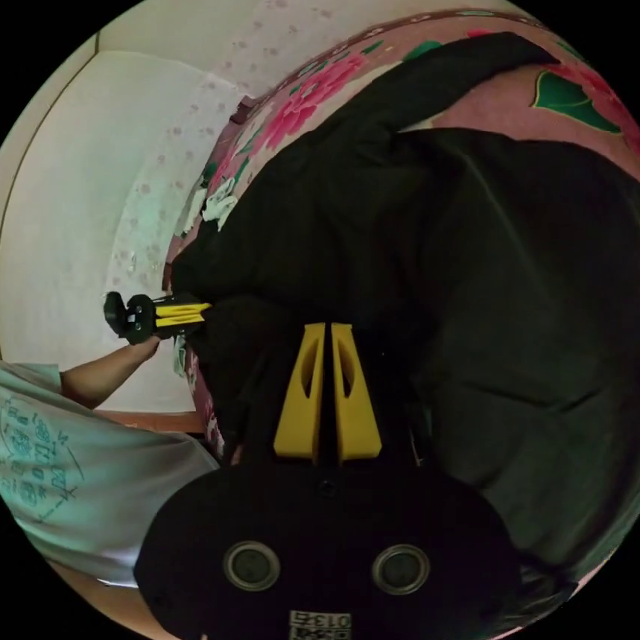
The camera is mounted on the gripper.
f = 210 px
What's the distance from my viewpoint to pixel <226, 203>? 673 millimetres
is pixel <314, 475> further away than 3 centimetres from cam yes
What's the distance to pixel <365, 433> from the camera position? 62 millimetres
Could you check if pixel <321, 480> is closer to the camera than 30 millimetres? no
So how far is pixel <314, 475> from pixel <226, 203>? 863 millimetres
